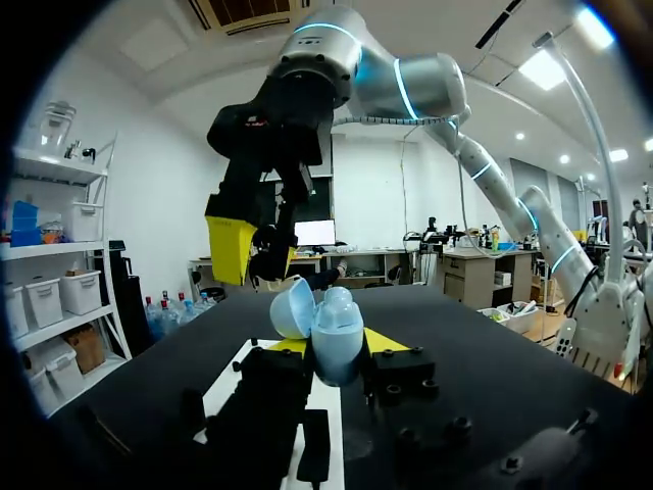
Looking from the camera, how much further away is the point at (490, 145) than the case at pixel (336, 331)? [mm] Tell me briefly. Answer: Roughly 2469 millimeters.
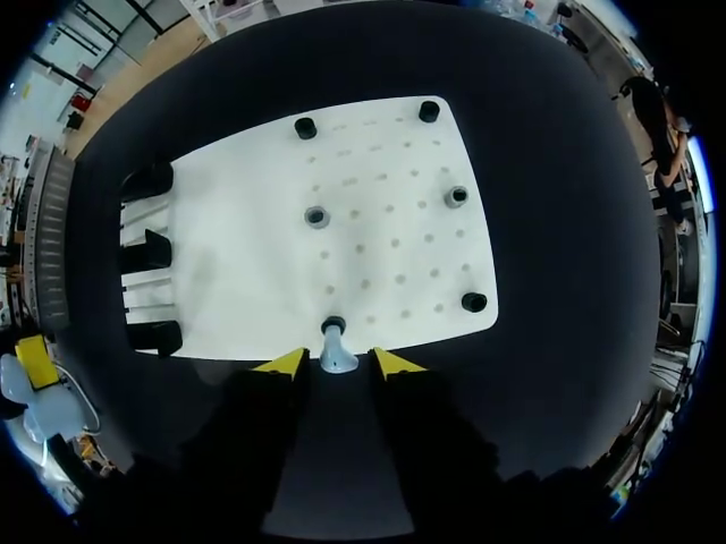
Looking from the camera, how much further away is the point at (245, 112) than the earbud at pixel (332, 342)? [mm] Tell me briefly. Answer: Roughly 40 millimeters.
